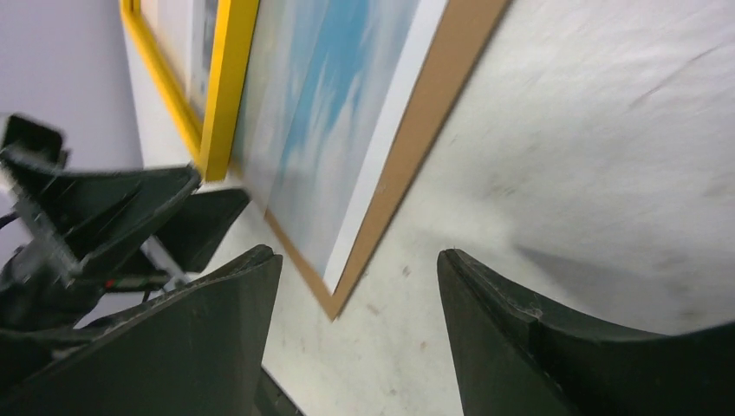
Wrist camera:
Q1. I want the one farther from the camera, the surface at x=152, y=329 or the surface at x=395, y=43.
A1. It would be the surface at x=395, y=43.

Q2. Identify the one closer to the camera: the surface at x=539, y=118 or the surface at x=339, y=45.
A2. The surface at x=539, y=118 sits closer.

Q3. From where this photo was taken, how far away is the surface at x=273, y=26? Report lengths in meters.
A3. Close to 0.258 meters.

